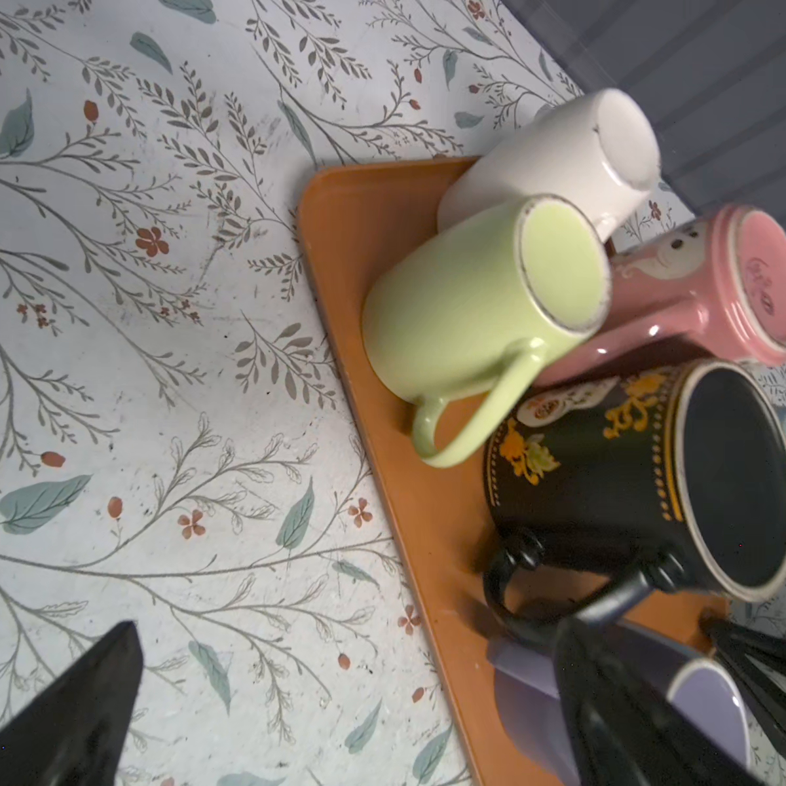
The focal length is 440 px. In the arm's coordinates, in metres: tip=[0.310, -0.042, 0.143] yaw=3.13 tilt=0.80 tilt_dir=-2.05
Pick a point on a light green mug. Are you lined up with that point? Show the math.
Light green mug: at (497, 296)
Going straight down, the gripper lands at: (226, 571)
Gap right in the picture ≈ 0.090 m
Gap up in the picture ≈ 0.109 m
Picture right, in the arm's axes = (cos(yaw), sin(yaw)) = (cos(3.13), sin(3.13)) = (-1.000, 0.012)
Picture up, in the arm's axes = (-sin(yaw), cos(yaw)) = (-0.012, -1.000)
Move = gap right × picture right + gap up × picture up = 0.090 × (-1.000, 0.012) + 0.109 × (-0.012, -1.000) = (-0.091, -0.108) m
New position = tip + move = (0.310, -0.042) + (-0.091, -0.108) = (0.219, -0.150) m
Length of the move = √((-0.091)² + (-0.108)²) = 0.141 m
Lined up (within 0.02 m)? 0.141 ≥ 0.02, so no
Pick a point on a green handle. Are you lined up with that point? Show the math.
Green handle: at (527, 361)
Going straight down, the gripper lands at: (226, 571)
Gap right in the picture ≈ 0.107 m
Gap up in the picture ≈ 0.084 m
Picture right, in the arm's axes = (cos(yaw), sin(yaw)) = (cos(3.13), sin(3.13)) = (-1.000, 0.012)
Picture up, in the arm's axes = (-sin(yaw), cos(yaw)) = (-0.012, -1.000)
Move = gap right × picture right + gap up × picture up = 0.107 × (-1.000, 0.012) + 0.084 × (-0.012, -1.000) = (-0.108, -0.083) m
New position = tip + move = (0.310, -0.042) + (-0.108, -0.083) = (0.202, -0.125) m
Length of the move = √((-0.108)² + (-0.083)²) = 0.136 m
Lined up (within 0.02 m)? 0.136 ≥ 0.02, so no
